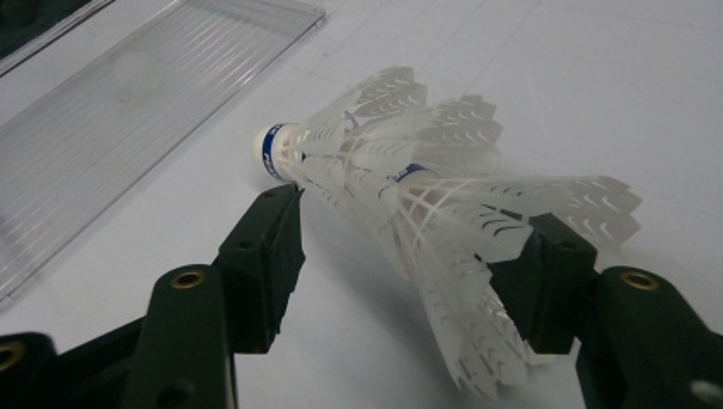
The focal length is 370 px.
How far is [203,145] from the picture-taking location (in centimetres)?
20.6

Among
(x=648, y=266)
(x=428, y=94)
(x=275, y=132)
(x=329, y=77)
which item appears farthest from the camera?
(x=329, y=77)

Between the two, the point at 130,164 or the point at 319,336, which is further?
the point at 130,164

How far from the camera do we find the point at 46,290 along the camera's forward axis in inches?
6.81

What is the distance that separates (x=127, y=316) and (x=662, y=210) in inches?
8.41

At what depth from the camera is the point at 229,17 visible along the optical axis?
0.278m

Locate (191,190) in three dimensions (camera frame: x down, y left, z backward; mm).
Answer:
(-7, 86, -189)

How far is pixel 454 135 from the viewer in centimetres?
12.7

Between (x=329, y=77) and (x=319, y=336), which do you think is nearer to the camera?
(x=319, y=336)

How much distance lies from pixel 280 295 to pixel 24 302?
0.169 metres

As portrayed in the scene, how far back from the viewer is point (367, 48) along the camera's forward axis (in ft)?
0.729

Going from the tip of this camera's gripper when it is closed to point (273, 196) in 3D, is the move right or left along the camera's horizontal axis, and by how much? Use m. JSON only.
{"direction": "left", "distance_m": 0.031}

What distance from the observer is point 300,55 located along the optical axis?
0.234 metres

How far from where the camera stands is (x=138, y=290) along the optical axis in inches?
6.38

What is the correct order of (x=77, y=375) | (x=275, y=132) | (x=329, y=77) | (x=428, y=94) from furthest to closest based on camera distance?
(x=329, y=77) → (x=428, y=94) → (x=275, y=132) → (x=77, y=375)

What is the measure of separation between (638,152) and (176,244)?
20.2cm

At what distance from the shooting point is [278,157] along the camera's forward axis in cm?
14.7

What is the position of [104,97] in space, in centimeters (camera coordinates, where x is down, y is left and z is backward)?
(-7.3, 17.7, -25.4)

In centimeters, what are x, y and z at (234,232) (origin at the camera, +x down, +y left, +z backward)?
(0.6, 2.7, -7.8)

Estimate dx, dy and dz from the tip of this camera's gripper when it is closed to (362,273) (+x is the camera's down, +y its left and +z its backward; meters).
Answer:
(0.020, 0.008, -0.031)

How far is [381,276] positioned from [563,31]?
16.3cm

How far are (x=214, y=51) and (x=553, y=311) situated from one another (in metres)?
0.263

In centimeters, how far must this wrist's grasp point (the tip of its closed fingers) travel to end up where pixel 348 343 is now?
4.8

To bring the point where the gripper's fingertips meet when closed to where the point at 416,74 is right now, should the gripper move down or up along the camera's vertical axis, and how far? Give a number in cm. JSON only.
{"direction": "up", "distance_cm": 7.7}

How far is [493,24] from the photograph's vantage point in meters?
0.209

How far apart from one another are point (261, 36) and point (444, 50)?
0.127m

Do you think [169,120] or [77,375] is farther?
[169,120]
